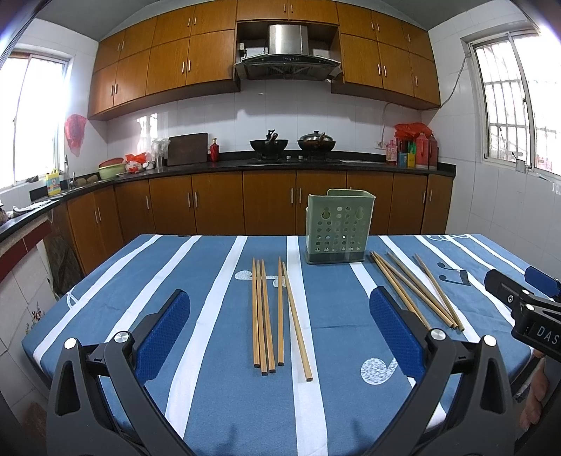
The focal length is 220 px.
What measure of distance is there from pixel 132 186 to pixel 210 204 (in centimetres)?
69.6

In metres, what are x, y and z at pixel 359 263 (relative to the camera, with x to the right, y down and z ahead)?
(0.169, 0.075, 0.433)

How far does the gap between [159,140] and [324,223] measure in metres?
2.002

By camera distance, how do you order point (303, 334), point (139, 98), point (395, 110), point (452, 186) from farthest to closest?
point (395, 110), point (452, 186), point (139, 98), point (303, 334)

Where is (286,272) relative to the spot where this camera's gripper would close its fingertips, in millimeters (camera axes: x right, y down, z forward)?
(14, 48, 271)

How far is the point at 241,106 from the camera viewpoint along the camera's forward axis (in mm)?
1789

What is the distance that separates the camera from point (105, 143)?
68.32 inches

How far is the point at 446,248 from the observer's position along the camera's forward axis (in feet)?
1.562

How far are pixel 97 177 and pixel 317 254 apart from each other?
2.327m

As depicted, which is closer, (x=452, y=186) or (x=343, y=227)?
(x=343, y=227)

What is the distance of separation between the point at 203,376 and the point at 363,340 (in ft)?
0.651

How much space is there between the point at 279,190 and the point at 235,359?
1.362 m

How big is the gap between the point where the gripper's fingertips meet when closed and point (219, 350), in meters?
0.164

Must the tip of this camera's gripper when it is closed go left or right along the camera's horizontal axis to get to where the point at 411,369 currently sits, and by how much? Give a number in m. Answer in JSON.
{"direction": "right", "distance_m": 0.051}

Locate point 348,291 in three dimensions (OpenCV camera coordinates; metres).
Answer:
(0.115, 0.107, 0.340)

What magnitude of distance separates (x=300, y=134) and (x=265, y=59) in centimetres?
79.5

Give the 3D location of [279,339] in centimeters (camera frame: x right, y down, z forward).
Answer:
(0.0, 13.9, 24.4)

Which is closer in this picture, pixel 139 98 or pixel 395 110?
pixel 139 98

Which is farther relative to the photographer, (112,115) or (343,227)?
(112,115)

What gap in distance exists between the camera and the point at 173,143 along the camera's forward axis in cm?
180.1

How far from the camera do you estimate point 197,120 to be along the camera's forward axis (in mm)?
1802

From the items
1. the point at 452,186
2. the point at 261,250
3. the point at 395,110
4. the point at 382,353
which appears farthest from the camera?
the point at 395,110

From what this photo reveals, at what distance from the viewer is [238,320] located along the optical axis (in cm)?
28.0

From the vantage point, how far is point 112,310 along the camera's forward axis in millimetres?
257

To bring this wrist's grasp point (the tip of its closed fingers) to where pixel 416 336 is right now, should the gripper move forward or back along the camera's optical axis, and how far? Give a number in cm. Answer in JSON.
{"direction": "back", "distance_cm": 6.5}

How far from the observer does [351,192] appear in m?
0.437

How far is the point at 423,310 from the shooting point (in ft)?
0.889
